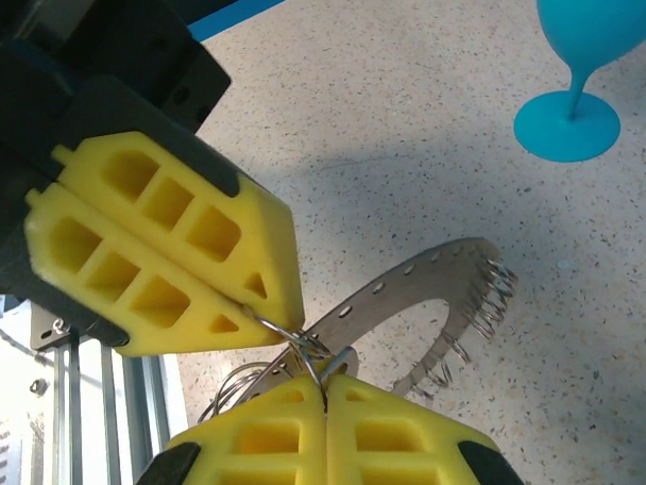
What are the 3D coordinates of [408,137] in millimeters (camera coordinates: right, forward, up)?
(75, 366, 92)

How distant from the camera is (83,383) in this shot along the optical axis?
32.8cm

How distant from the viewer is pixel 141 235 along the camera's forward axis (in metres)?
0.09

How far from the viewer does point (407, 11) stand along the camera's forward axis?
45.4 cm

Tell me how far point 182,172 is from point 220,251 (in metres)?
0.02

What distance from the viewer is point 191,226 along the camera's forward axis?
0.09m

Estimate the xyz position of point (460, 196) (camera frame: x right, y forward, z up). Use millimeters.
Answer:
(107, 323, 36)

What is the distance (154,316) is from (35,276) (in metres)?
0.03

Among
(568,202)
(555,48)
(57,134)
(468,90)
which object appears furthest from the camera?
(468,90)

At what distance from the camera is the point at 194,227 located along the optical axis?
0.09 meters

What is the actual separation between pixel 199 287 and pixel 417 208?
0.26 meters

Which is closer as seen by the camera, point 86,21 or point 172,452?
point 172,452

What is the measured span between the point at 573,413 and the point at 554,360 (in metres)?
0.03

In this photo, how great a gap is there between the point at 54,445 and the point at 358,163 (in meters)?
0.33

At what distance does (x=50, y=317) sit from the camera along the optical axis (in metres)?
0.36

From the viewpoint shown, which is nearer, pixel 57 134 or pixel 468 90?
pixel 57 134

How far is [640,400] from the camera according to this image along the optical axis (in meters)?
0.23

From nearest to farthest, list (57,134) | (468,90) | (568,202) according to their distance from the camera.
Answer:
(57,134)
(568,202)
(468,90)

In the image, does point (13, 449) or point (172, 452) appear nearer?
point (172, 452)

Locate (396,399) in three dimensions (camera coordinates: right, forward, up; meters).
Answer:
(0.014, 0.078, -0.029)

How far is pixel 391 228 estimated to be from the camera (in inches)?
12.82

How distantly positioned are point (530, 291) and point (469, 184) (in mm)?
97

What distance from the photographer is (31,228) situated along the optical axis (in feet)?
0.30
